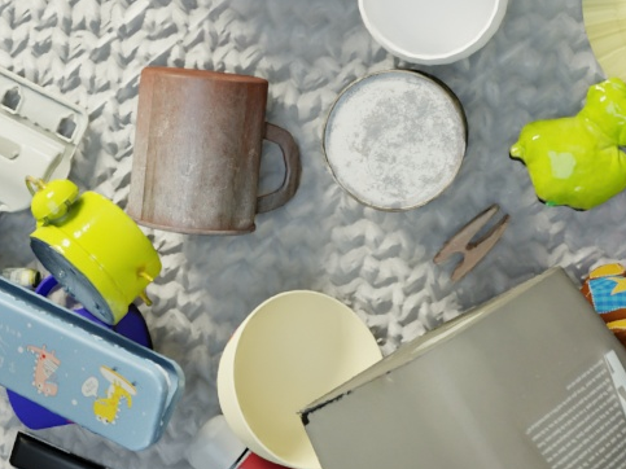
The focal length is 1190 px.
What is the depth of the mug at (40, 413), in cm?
85.3
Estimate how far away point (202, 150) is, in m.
0.763
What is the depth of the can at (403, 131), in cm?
77.9
